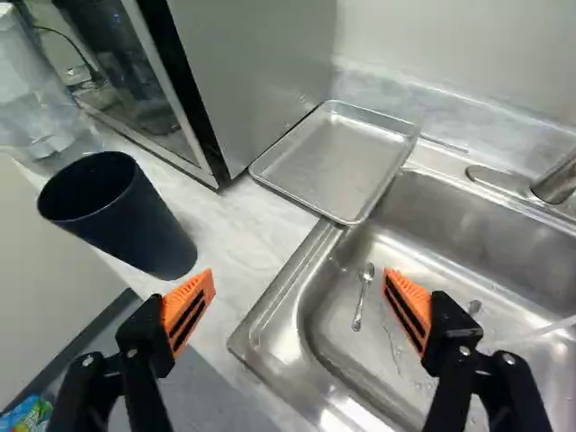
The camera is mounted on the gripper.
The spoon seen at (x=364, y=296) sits 20.0 in from the camera.
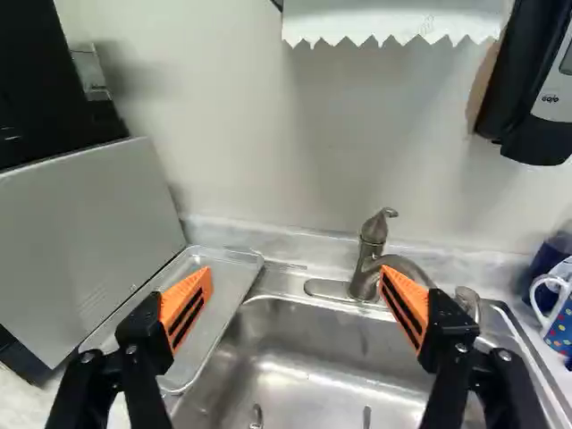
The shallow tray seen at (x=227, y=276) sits 21.5 in from the camera.
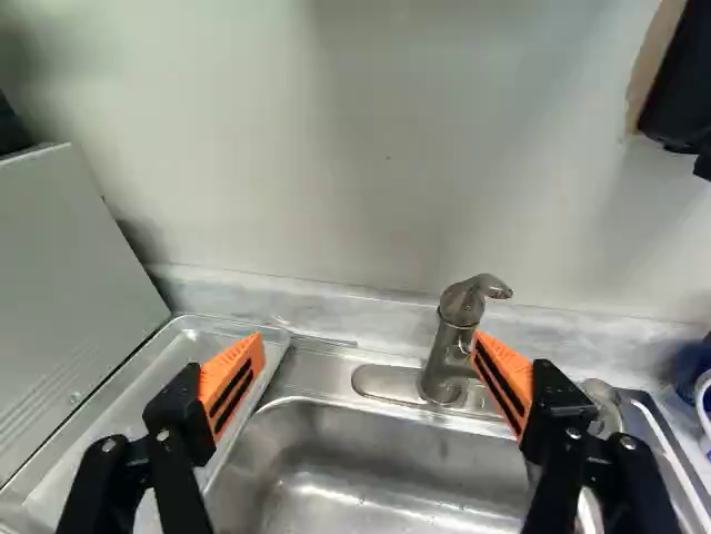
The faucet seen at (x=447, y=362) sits 12.3 in from the camera.
